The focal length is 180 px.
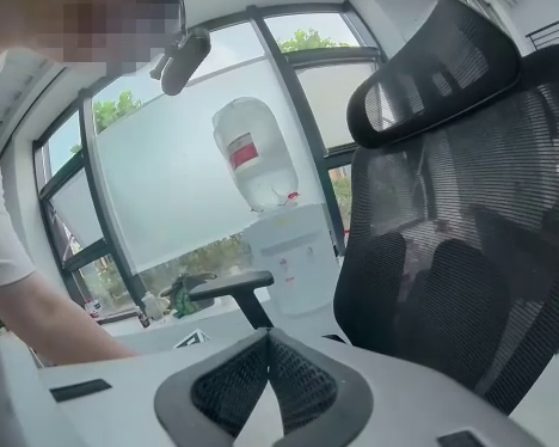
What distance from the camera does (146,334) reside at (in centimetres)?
92.3

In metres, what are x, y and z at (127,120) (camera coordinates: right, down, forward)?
(-1.217, -0.876, 1.089)

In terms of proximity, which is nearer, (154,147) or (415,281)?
(415,281)

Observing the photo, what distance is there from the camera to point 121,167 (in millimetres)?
1131

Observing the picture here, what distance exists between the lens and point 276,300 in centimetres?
69.3

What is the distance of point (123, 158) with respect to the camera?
112.5 centimetres

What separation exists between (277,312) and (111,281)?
1.654 m

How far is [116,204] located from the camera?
1.160 m

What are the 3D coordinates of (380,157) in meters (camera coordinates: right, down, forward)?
(0.228, -0.152, 0.373)

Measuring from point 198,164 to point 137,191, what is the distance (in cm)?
55.0

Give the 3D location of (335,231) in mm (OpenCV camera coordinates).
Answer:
(400, 53, 1272)

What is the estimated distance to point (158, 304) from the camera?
1.080 m

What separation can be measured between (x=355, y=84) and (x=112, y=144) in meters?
2.069

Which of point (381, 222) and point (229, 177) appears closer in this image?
point (381, 222)

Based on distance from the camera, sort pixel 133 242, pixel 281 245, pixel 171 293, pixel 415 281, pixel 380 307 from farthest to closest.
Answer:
1. pixel 133 242
2. pixel 171 293
3. pixel 281 245
4. pixel 380 307
5. pixel 415 281

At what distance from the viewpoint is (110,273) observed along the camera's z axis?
1.221 meters

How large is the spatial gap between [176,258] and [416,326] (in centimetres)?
147.9

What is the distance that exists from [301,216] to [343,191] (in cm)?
80.8

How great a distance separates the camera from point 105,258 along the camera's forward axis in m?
1.194

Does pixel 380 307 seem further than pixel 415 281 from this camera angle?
Yes

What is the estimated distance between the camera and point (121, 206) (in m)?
1.166

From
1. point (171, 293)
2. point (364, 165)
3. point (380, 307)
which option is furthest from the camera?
point (171, 293)

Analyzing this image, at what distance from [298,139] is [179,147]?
854 mm
